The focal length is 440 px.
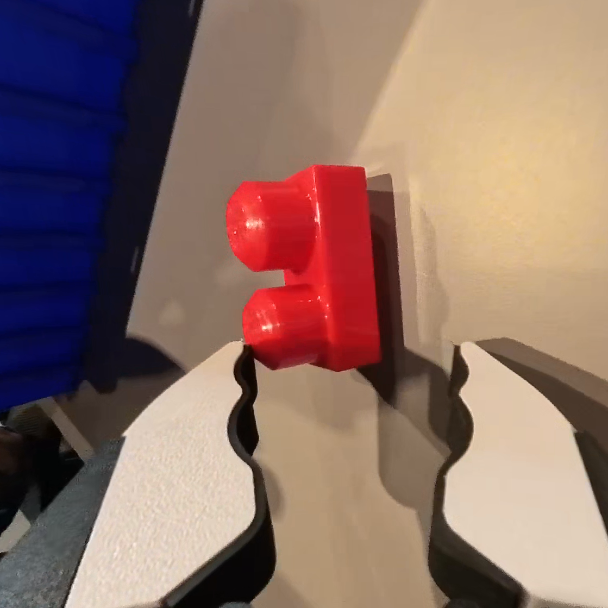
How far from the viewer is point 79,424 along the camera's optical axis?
0.34m

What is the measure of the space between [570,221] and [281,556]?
205 mm

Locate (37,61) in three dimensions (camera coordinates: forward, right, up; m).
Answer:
(0.206, -0.100, 0.091)

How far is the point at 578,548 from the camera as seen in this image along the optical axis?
0.06 meters

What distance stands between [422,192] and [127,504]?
0.12 meters

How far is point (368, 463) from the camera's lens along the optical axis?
17.3 centimetres

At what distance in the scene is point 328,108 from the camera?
0.17 meters

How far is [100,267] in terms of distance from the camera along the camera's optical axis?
281 millimetres

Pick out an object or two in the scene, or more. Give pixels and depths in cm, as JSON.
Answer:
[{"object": "red two-stud block", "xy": [319, 269], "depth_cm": 13.3}]

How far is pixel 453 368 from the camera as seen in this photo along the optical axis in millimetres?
113

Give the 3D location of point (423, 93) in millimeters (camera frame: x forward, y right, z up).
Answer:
(143, 39, 63)

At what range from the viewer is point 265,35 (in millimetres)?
180

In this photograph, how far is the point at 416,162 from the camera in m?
0.15
